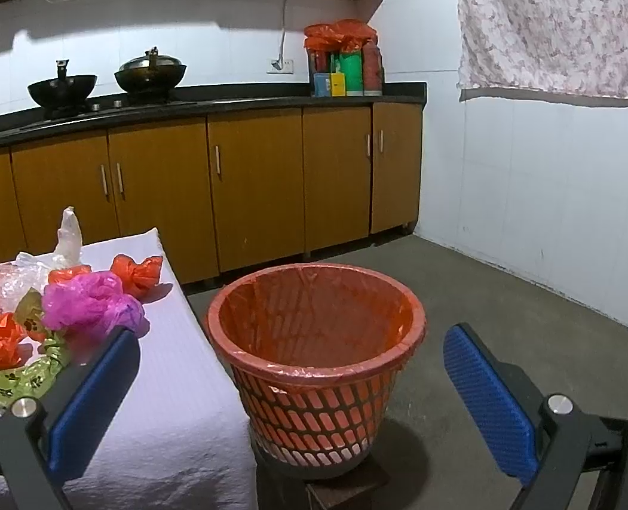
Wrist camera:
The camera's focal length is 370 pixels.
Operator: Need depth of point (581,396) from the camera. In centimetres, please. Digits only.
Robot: 82.0
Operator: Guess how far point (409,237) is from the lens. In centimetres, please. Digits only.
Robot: 202.5
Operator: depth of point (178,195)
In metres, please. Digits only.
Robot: 1.296
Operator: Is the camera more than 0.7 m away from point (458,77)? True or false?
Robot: True
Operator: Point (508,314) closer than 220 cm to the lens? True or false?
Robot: True
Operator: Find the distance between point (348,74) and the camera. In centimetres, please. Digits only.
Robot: 185.8
